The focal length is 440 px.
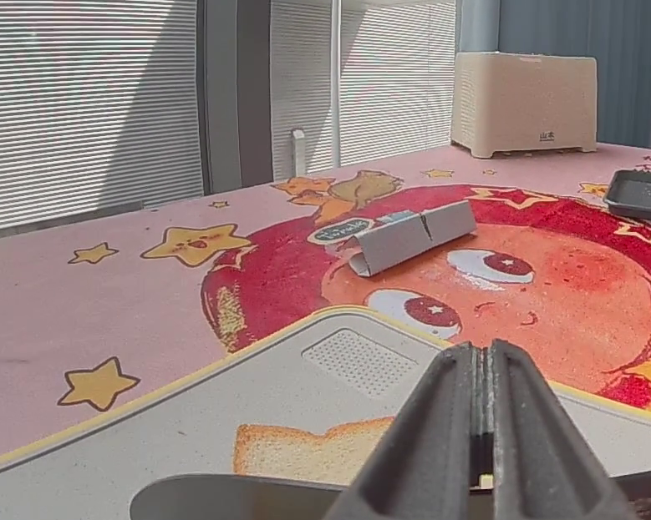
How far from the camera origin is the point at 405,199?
440 millimetres

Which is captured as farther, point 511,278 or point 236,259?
point 236,259

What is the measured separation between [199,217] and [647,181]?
1.651 feet

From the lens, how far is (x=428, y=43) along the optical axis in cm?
113.5

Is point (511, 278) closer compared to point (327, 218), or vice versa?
point (511, 278)

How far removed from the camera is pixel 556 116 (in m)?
0.583

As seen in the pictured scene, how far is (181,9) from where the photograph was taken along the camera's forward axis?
748 millimetres

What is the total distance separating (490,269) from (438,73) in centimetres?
108.2

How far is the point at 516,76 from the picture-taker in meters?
0.554

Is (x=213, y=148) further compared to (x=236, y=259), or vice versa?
(x=213, y=148)

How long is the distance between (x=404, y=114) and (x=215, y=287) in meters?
1.022

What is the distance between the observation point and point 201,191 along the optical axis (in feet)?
3.018

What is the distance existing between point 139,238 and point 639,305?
367 mm

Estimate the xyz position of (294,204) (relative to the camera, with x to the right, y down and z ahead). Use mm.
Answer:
(-31, -53, 440)

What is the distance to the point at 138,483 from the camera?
15.5 cm

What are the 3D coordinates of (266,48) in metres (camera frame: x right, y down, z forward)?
(-0.115, -0.345, 0.700)

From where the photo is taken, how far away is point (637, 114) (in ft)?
5.943
